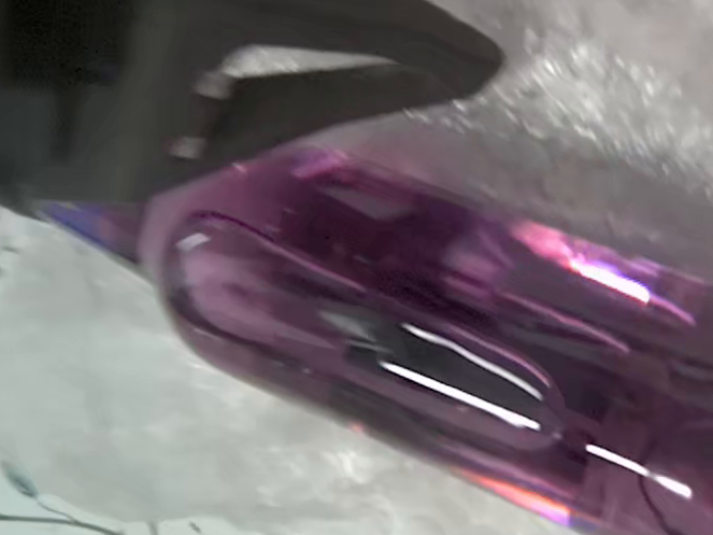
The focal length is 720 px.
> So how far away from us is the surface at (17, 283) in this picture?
Looks like 28.7 centimeters.
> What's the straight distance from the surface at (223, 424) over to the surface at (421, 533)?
Approximately 7.0 centimeters.
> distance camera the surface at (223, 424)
23.8 centimeters.
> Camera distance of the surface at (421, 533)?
Roughly 20.1 centimeters.
